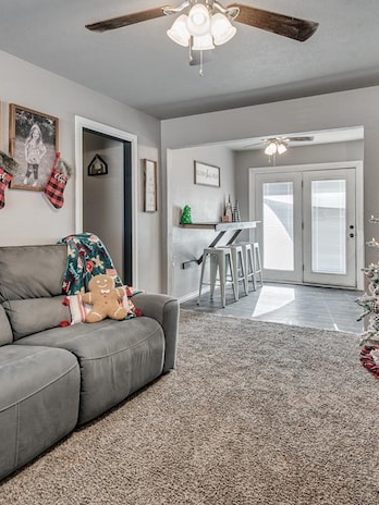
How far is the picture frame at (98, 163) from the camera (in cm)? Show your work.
Edge pixels: (97, 154), (97, 176)
Real span ≈ 27.9 cm
Span in pixels = 176 - 154 = 22 px
Focal length ≈ 370 px
Distance from the camera = focal length * real span / span in pixels = 370 * 27.9 / 22 = 469.2 cm
